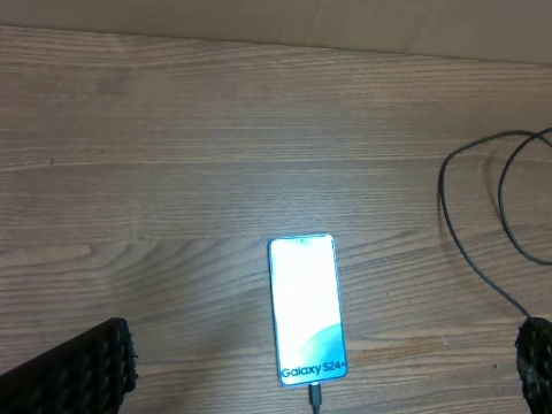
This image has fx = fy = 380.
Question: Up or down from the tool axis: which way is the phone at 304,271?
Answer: down

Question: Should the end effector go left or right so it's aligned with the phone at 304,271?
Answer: left

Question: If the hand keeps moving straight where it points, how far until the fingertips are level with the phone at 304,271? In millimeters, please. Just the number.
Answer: 276

